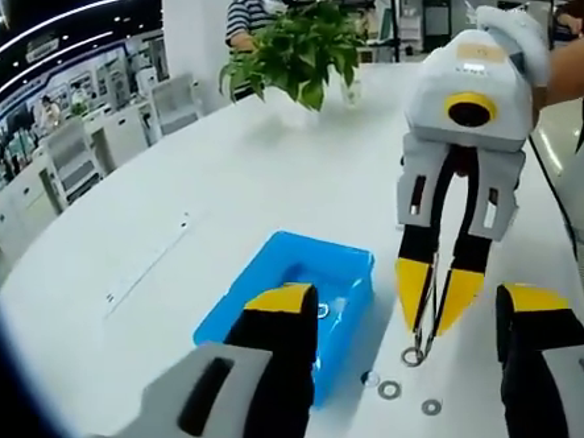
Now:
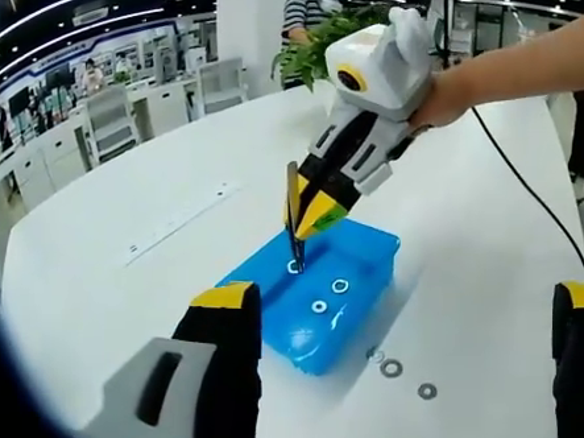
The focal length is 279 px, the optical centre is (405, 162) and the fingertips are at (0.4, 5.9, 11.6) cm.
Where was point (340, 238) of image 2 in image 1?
[315, 260]
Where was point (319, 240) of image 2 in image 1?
[294, 265]
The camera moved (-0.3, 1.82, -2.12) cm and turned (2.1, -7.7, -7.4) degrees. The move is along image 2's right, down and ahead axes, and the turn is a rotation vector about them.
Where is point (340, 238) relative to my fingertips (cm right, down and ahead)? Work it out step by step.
In image 1: (315, 260)
Lens distortion: too large to triangulate
Depth ≈ 31.7 cm
Right of the camera ≈ -7.7 cm
Down from the camera ≈ 9.0 cm
From the fingertips = (right, down, depth) - fingertips = (-7.7, 9.0, 31.7) - (0.4, 5.9, 11.6) = (-8.1, 3.1, 20.1) cm
If I closed now, would that point be between the fingertips? no
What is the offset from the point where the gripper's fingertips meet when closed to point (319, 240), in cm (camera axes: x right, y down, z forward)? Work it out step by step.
In image 1: (294, 265)
Lens distortion: too large to triangulate
Depth ≈ 32.9 cm
Right of the camera ≈ -10.8 cm
Down from the camera ≈ 9.8 cm
From the fingertips = (right, down, depth) - fingertips = (-10.8, 9.8, 32.9) - (0.4, 5.9, 11.6) = (-11.2, 3.9, 21.3) cm
If I closed now, would that point be between the fingertips? no
